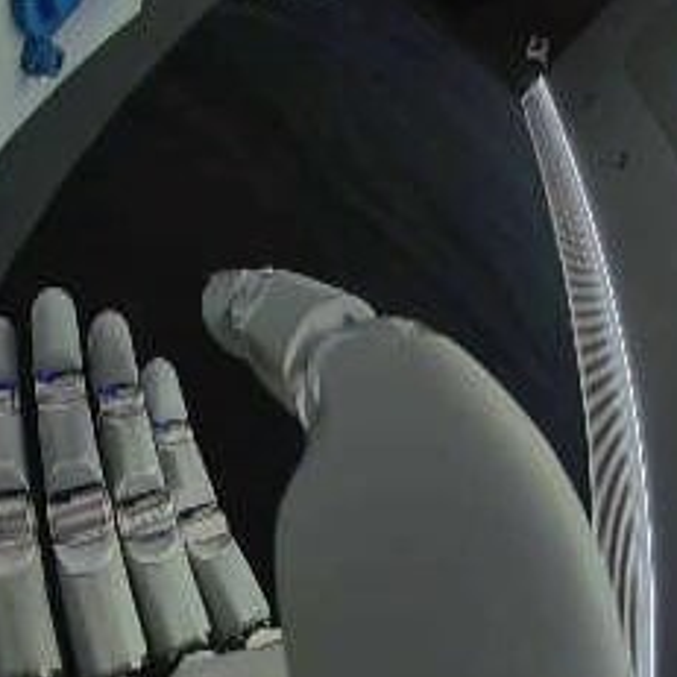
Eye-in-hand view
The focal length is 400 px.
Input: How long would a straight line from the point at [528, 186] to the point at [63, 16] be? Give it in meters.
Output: 2.46 meters
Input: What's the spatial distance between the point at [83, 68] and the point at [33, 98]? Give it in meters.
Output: 0.07 meters
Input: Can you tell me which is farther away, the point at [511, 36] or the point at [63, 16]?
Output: the point at [511, 36]
